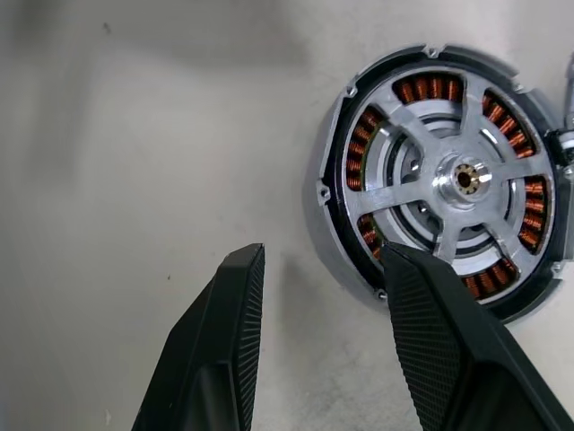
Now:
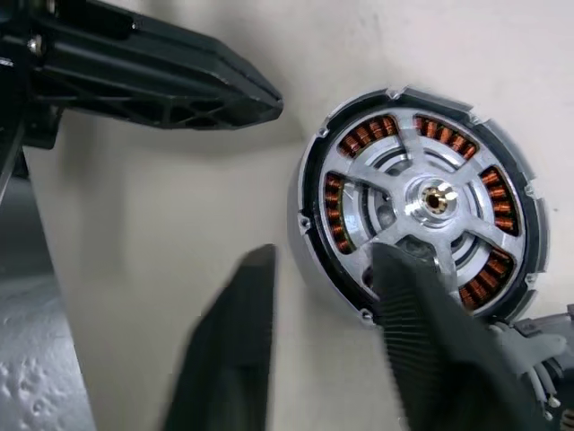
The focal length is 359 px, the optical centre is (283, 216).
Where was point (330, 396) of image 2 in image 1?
hidden
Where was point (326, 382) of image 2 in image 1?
hidden
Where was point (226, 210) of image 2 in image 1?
[160, 127]
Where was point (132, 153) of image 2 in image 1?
[63, 48]
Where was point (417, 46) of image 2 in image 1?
out of view
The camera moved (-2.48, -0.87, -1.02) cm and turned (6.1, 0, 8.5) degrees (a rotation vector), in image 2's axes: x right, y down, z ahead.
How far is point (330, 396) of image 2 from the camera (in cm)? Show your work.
Same point in image 1: hidden, so can't triangulate
Depth by eye ≈ 12.4 cm
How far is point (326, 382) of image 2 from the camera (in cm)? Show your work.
Same point in image 1: hidden, so can't triangulate
Depth by eye ≈ 12.5 cm
